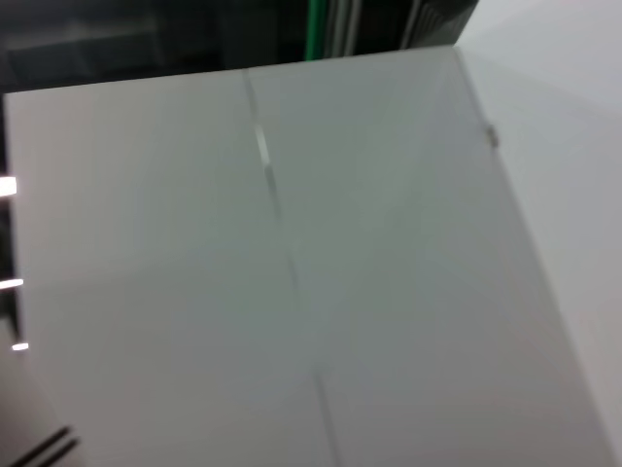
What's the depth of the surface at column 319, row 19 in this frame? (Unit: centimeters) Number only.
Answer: 276.3
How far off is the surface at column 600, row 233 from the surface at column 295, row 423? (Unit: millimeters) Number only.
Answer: 494
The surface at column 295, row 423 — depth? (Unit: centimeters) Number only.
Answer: 83.2
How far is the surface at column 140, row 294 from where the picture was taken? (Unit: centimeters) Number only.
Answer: 84.9
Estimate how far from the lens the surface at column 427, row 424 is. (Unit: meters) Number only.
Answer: 0.856
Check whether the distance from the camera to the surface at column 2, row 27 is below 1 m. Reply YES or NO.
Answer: NO.
